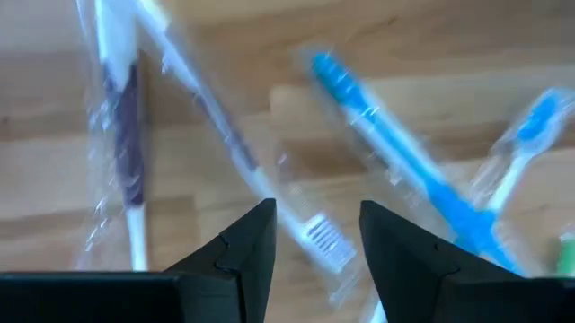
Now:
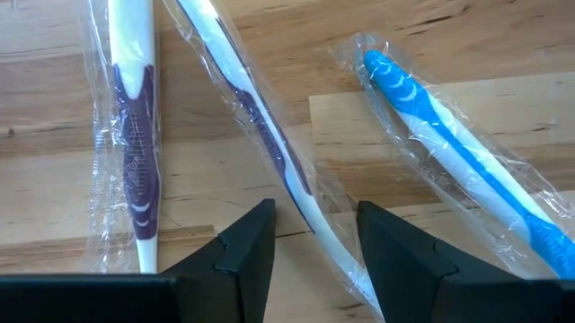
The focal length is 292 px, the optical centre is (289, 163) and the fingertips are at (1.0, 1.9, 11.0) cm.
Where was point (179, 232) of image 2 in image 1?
[162, 202]
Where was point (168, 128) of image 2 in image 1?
[151, 116]
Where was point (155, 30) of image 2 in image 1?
[140, 35]
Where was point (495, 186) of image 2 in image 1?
[407, 158]
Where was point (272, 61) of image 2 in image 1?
[241, 59]
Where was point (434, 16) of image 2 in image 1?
[368, 26]
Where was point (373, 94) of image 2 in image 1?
[319, 89]
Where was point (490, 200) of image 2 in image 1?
[403, 169]
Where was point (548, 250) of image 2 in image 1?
[440, 202]
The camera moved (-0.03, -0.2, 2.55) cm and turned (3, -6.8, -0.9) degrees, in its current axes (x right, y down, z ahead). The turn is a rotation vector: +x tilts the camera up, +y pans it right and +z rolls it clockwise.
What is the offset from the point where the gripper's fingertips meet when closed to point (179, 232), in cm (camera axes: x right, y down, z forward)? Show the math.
Same point in image 1: (162, 202)
Lens distortion: small
Without the rotation = (162, 202) rotated by (-3, 6.8, 0.9) degrees = (200, 214)
Disparity in x = 200 − 179 = 21 px
Pixels from centre = 200 − 289 = -89 px
Depth = (focal length × move right − pixels from centre × move ahead) ÷ disparity = (292 × (-0.03) − (-89) × 2.55) ÷ 21 = (-8.76 − (-226.95)) ÷ 21 = 218.19 ÷ 21 = 10.4 cm
Right of the camera = (x − centre x) × depth ÷ focal length = (179 − 289) × 10.4 ÷ 292 = -3.9 cm
Down from the camera = (y − centre y) × depth ÷ focal length = (232 − 163) × 10.4 ÷ 292 = 2.5 cm
Offset = (right, down, depth) − fingertips = (-3.9, 2.5, 10.4) − (1.0, 1.9, 11.0) = (-4.9, 0.6, -0.6) cm
If I closed now, would that point be between the fingertips? maybe
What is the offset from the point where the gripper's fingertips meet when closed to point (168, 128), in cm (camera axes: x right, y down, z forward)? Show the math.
Same point in image 1: (151, 116)
Lens distortion: small
Without the rotation = (151, 116) rotated by (-3, 6.8, 0.9) degrees = (193, 132)
Disparity in x = 193 − 168 = 25 px
Pixels from centre = 193 − 289 = -96 px
Depth = (focal length × move right − pixels from centre × move ahead) ÷ disparity = (292 × (-0.03) − (-96) × 2.55) ÷ 25 = (-8.76 − (-244.8)) ÷ 25 = 236.04 ÷ 25 = 9.4 cm
Right of the camera = (x − centre x) × depth ÷ focal length = (168 − 289) × 9.4 ÷ 292 = -3.9 cm
Down from the camera = (y − centre y) × depth ÷ focal length = (128 − 163) × 9.4 ÷ 292 = -1.1 cm
Offset = (right, down, depth) − fingertips = (-3.9, -1.1, 9.4) − (1.0, 1.9, 11.0) = (-4.9, -3.0, -1.6) cm
If I closed now, would that point be between the fingertips? no
